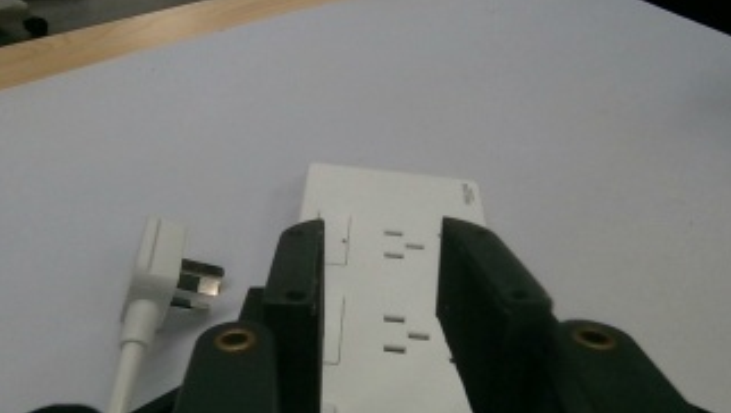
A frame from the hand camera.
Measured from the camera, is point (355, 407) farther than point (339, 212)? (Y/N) N
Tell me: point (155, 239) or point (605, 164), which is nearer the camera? point (155, 239)
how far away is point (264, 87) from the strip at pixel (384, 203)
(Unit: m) 0.147
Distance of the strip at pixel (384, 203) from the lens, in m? 0.229
